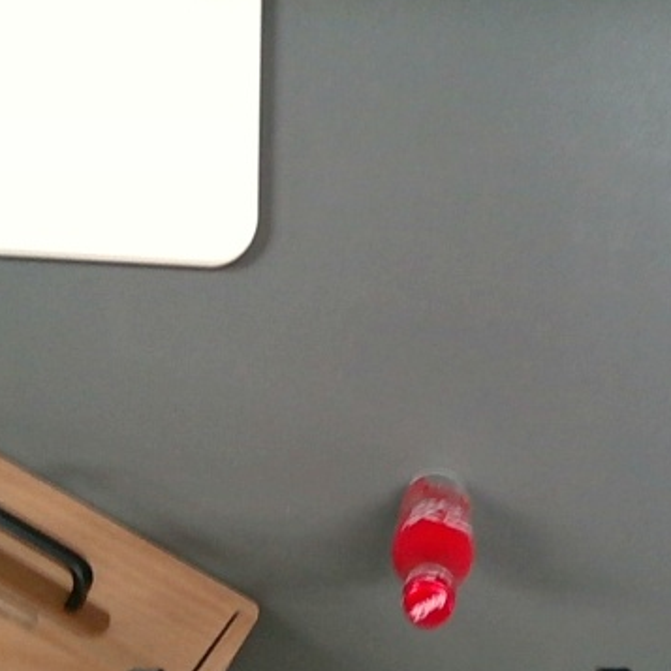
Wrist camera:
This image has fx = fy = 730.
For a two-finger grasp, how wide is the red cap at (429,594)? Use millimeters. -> 28 mm
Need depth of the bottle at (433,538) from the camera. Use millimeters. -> 428 mm
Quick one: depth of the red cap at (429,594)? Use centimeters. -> 37.9 cm
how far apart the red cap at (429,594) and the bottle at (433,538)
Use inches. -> 2.1 in
